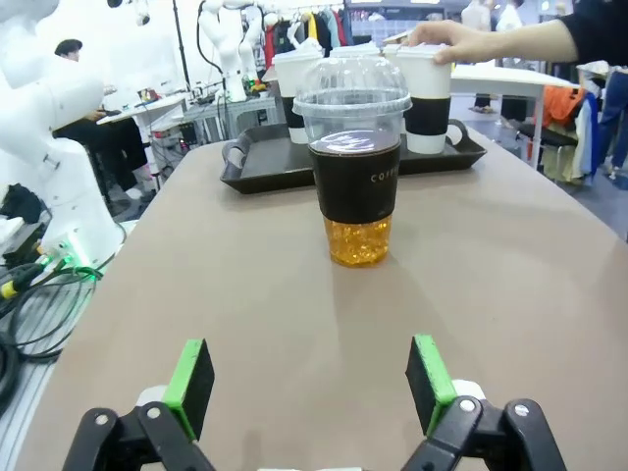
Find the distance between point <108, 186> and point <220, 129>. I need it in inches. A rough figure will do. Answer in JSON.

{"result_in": 49}

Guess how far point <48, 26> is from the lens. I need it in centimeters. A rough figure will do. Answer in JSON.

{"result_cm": 195}

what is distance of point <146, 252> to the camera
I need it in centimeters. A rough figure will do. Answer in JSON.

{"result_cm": 38}

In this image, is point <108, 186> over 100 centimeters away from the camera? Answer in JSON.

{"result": true}

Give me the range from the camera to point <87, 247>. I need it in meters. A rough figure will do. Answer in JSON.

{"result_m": 0.60}

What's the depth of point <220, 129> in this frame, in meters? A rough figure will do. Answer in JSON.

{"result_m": 2.28}

